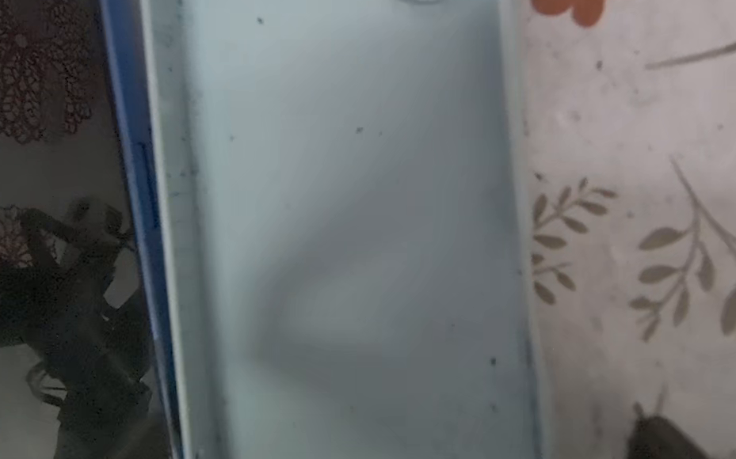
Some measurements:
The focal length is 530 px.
Operator: is the spot at pixel 252,119 more distant from the lens than the spot at pixel 631,112
Yes or no?
Robot: yes
Operator: Range to the pale blue phone case located at 362,177?
Robot: That's 11.0 cm.
Operator: Could you tell me how far apart the spot at pixel 610,332 and the pale blue phone case located at 362,177 really are?
Robot: About 5.5 cm apart.
Operator: Camera-to-spot at pixel 610,332 range?
Robot: Its depth is about 10.1 cm.
Operator: what is distance of the spot at pixel 275,171 to the camera
Robot: The camera is 11.6 cm from the spot at pixel 275,171.
Operator: distance the spot at pixel 104,66 and the spot at pixel 252,119
Robot: I get 3.3 cm.
Operator: Checking: how far is the spot at pixel 360,18 from my camera right now?
Robot: 10.5 cm, roughly.
Operator: dist the spot at pixel 463,161 to the spot at pixel 275,171?
Robot: Roughly 4.1 cm.
